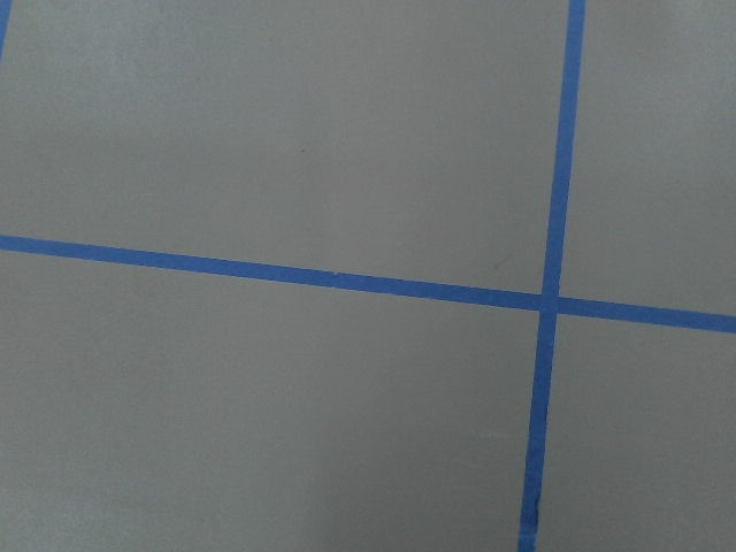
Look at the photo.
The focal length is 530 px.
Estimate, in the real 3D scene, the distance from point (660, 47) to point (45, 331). 44 centimetres
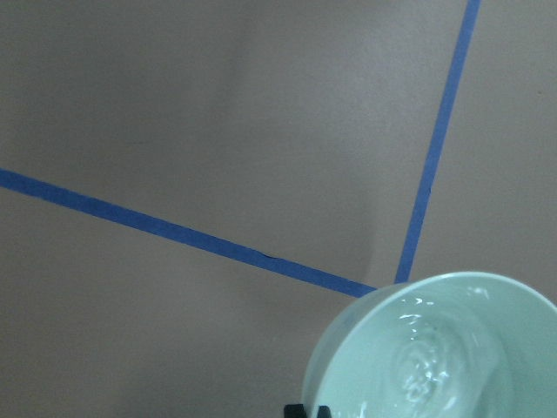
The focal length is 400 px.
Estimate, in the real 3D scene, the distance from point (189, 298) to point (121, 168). 9 centimetres
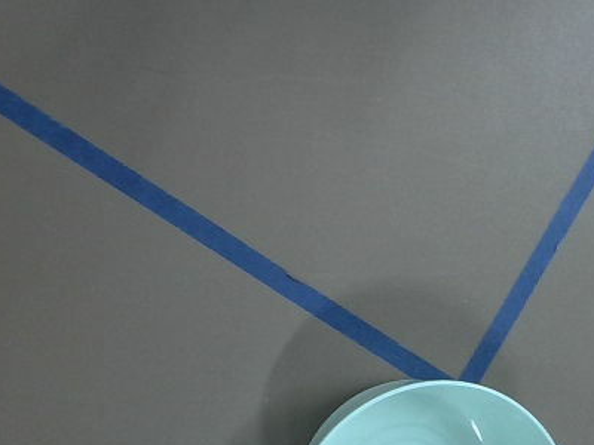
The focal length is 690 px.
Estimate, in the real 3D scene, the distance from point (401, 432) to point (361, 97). 15 centimetres
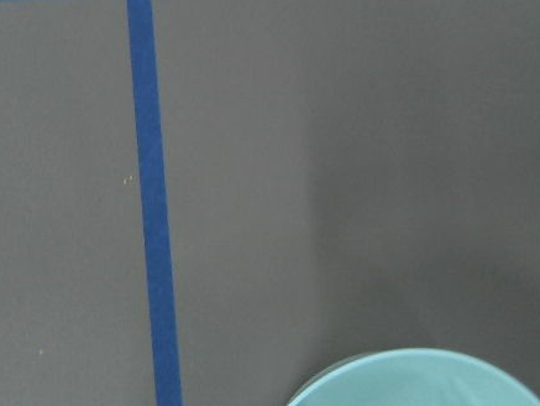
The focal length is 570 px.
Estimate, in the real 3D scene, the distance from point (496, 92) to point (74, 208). 18 centimetres
